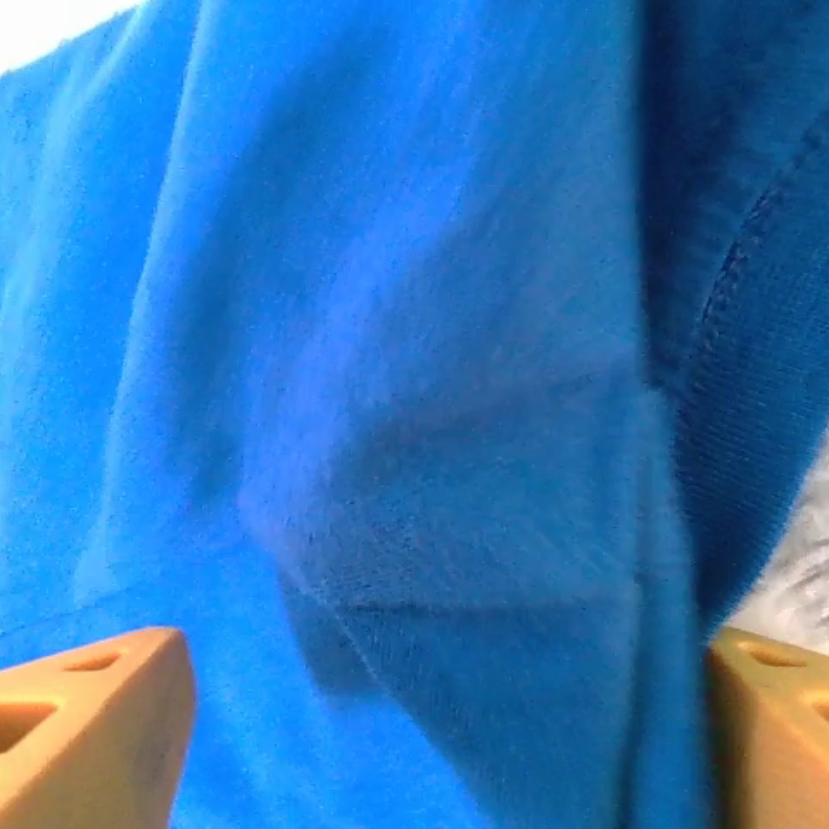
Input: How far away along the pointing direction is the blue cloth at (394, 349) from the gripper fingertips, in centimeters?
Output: 0.5
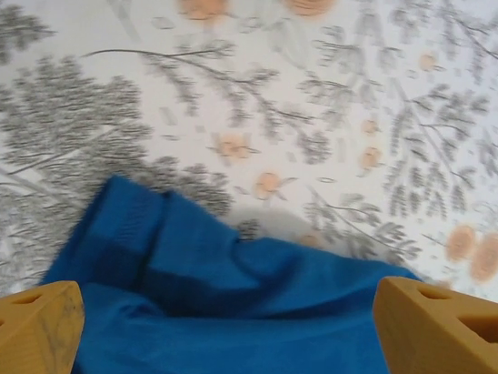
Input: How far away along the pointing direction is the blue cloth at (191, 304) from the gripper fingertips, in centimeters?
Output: 4.8
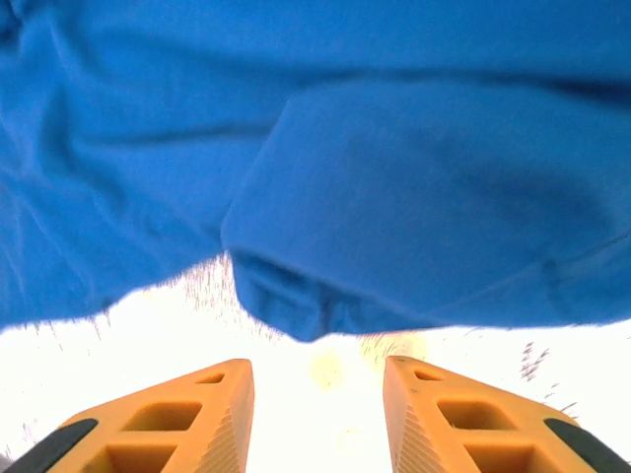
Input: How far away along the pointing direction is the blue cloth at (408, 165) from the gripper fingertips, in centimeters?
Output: 9.0
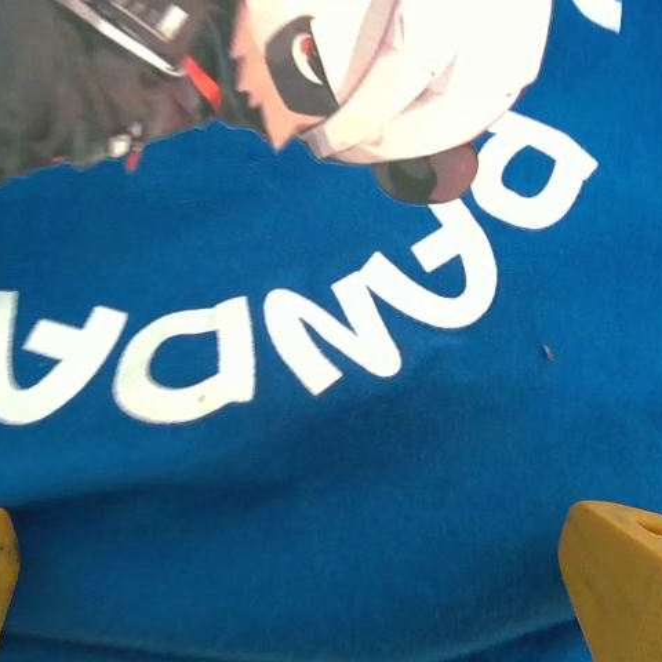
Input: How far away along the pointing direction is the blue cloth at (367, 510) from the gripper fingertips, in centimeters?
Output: 1.2
